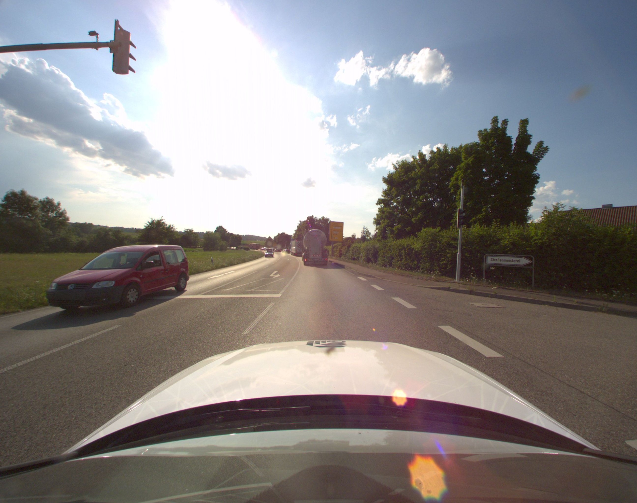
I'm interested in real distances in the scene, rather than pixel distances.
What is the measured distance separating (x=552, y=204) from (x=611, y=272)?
3.04 meters

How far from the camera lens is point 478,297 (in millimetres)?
8300

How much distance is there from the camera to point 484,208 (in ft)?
44.7

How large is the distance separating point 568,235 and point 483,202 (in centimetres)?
557

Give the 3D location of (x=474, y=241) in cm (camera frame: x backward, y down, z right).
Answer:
(-1159, -41, 736)

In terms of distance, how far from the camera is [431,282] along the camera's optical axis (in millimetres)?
10952

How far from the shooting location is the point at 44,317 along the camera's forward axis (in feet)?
19.8

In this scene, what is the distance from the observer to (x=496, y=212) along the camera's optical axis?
13.3 m

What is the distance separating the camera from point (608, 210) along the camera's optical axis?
32644mm

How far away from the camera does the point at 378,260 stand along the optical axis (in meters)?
20.2

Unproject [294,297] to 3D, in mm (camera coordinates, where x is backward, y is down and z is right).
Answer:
(-7879, 1545, -935)

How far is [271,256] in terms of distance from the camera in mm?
52028

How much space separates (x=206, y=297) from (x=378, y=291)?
6.13 meters

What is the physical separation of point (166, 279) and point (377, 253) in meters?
16.8

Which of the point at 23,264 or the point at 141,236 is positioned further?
the point at 141,236

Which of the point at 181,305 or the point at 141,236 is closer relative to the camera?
the point at 181,305

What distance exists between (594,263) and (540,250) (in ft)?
4.95

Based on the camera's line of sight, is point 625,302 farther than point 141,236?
No

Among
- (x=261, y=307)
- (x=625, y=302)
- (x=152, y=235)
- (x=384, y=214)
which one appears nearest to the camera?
(x=261, y=307)

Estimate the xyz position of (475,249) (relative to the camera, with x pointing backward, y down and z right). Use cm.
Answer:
(-1129, -1, 722)

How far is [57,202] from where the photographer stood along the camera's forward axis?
43942 mm

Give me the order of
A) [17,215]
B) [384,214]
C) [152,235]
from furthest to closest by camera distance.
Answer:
[152,235], [17,215], [384,214]

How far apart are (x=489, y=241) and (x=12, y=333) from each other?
15.7 m
